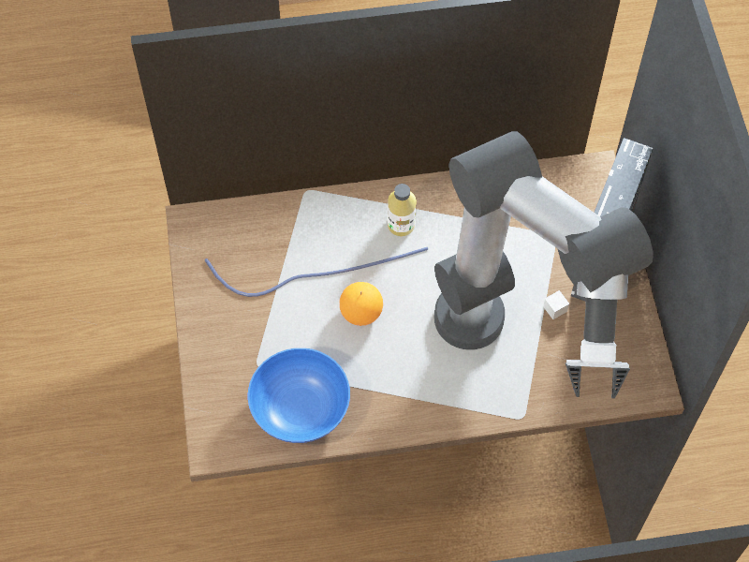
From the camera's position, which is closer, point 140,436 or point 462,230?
point 462,230

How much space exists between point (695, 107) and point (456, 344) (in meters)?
0.629

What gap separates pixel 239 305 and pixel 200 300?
0.075 metres

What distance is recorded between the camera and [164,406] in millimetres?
3601

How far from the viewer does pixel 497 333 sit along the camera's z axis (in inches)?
104.24

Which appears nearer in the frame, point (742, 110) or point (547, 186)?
point (547, 186)

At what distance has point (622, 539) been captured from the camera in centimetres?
331.1

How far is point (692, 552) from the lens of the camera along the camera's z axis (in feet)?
7.705

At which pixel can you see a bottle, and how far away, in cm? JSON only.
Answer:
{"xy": [401, 211], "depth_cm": 269.5}

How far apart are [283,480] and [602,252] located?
62.05 inches

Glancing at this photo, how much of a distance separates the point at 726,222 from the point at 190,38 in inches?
40.87

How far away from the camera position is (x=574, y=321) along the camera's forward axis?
2687 millimetres

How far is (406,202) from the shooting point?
8.818 ft

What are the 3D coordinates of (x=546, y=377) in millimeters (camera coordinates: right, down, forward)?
(319, 178, 2632)

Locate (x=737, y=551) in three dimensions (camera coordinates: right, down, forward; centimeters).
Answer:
(61.1, 45.5, 238.4)

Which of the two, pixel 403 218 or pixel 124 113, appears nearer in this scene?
pixel 403 218

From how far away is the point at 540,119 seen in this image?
3.035m

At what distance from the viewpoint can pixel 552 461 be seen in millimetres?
3531
